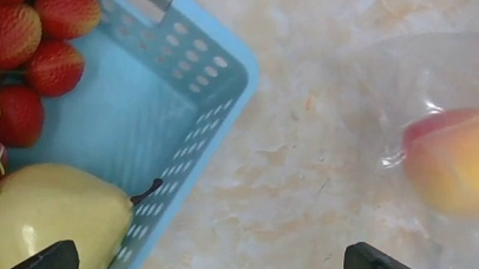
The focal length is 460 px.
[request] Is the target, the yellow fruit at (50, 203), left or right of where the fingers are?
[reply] left
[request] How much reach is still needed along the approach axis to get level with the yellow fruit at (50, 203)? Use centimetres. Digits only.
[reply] 6.3
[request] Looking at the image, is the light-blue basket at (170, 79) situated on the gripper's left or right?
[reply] left
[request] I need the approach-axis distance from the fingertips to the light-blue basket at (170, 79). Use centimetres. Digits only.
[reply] 18.6
